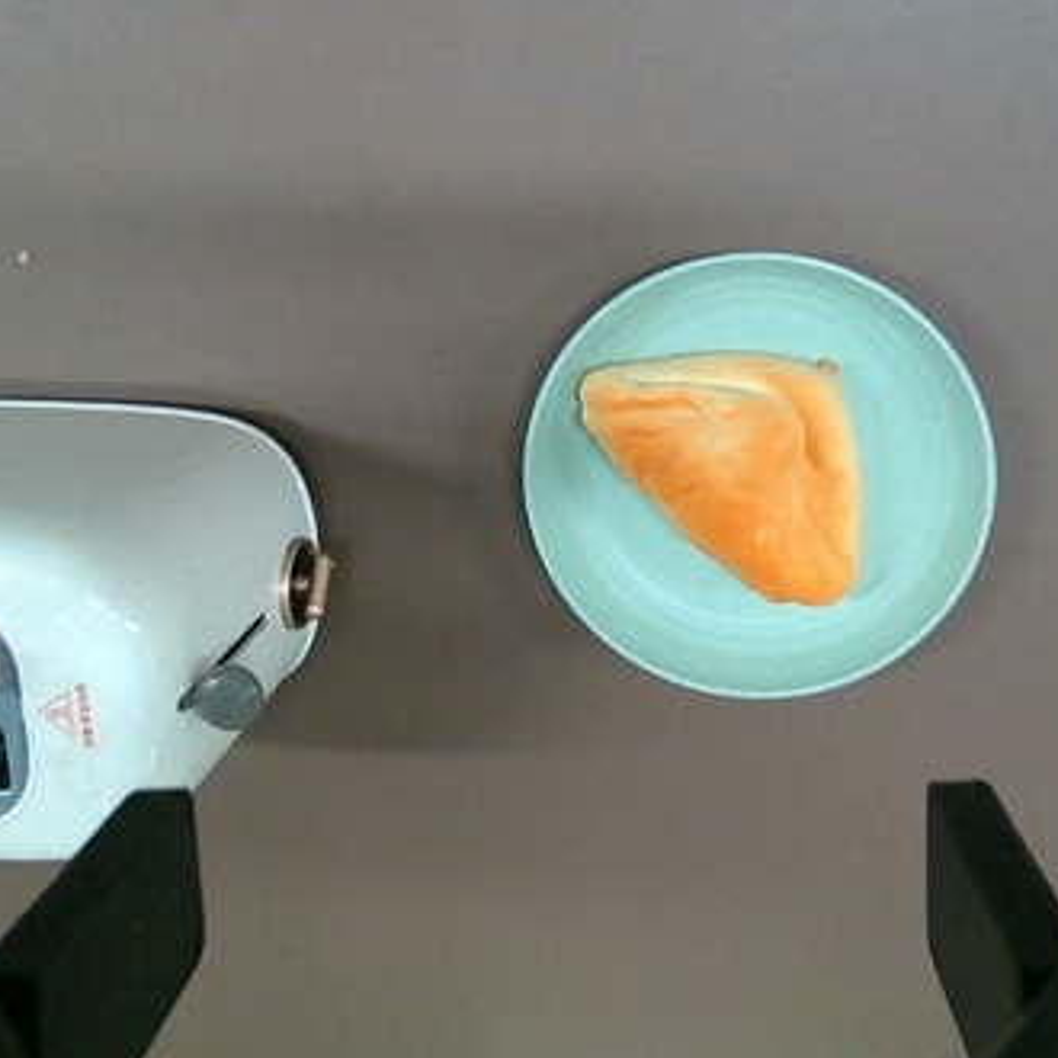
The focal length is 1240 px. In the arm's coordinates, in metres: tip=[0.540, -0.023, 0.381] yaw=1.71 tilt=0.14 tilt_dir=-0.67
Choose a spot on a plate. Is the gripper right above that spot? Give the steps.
Plate: pixel (655, 597)
Where the gripper would land: (721, 276)
Error right in the image ≈ -0.032 m
Error up in the image ≈ -0.146 m
Image right, in the arm's axes = (cos(yaw), sin(yaw)) = (cos(1.71), sin(1.71)) = (-0.139, 0.990)
Image up, in the arm's axes = (-sin(yaw), cos(yaw)) = (-0.990, -0.139)
Move = error right × image right + error up × image up = -0.032 × (-0.139, 0.990) + (-0.146) × (-0.990, -0.139) = (0.149, -0.011) m
New position = tip + move = (0.540, -0.023) + (0.149, -0.011) = (0.689, -0.034) m
Distance to move = √(0.149² + (-0.011)²) = 0.149 m
Lined up (within 0.02 m)? 0.149 ≥ 0.02, so no
